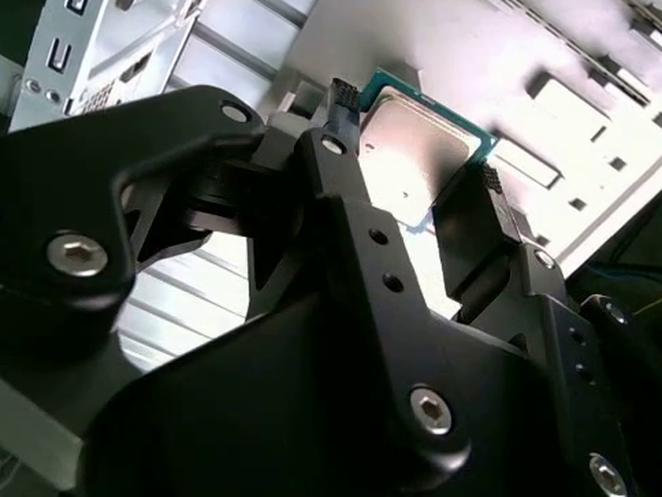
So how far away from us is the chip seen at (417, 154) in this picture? approximately 14.8 centimeters
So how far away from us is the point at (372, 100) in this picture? approximately 14.3 centimeters
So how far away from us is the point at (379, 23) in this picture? approximately 32.9 centimeters
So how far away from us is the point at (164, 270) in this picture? approximately 45.4 centimeters
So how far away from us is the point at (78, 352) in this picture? approximately 6.9 centimeters
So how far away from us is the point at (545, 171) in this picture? approximately 36.7 centimeters
